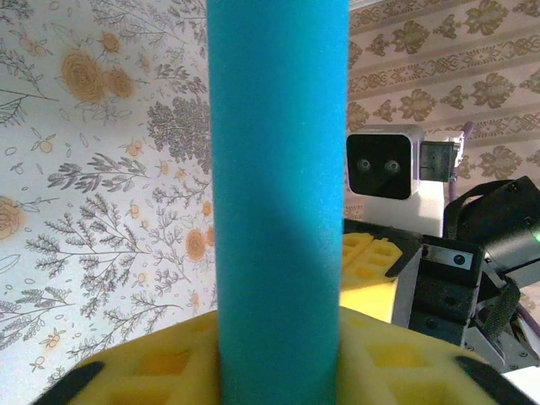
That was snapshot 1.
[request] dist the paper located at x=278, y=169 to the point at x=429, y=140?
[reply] 17.0 cm.
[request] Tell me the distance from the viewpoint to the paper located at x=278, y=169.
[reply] 5.0 cm.
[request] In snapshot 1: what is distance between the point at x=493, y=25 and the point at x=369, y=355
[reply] 78.1 cm.
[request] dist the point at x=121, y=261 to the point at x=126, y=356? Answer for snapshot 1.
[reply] 27.0 cm.
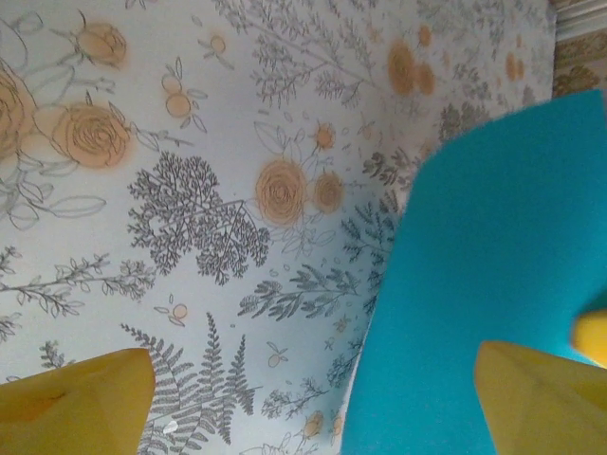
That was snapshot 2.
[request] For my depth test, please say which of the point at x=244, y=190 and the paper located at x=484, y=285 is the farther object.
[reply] The point at x=244, y=190.
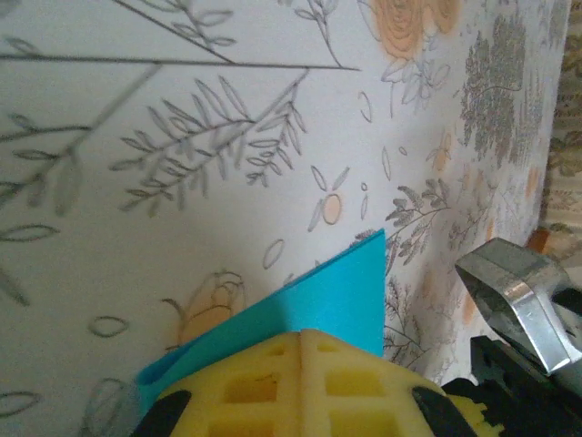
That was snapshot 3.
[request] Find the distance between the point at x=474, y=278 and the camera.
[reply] 14.6 cm.
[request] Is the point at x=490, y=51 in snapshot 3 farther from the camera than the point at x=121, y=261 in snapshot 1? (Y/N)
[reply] N.
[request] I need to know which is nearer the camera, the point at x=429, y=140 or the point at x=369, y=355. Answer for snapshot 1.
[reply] The point at x=369, y=355.
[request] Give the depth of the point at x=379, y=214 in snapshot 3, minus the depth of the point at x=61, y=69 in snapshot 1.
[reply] -14.3 cm.
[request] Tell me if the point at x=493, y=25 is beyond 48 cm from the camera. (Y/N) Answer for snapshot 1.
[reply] Y.
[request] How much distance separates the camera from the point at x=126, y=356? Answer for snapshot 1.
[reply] 6.6 cm.
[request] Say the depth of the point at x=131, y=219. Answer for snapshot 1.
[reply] 32.5 cm.
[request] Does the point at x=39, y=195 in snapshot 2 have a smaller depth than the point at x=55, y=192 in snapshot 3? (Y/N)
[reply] N.
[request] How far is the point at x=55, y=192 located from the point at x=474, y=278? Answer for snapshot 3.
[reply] 14.8 cm.
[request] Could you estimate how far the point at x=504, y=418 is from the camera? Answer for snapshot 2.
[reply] 8.1 cm.
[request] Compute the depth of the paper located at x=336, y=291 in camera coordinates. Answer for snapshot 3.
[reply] 11.2 cm.
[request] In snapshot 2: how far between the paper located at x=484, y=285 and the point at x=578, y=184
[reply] 6.0 cm.
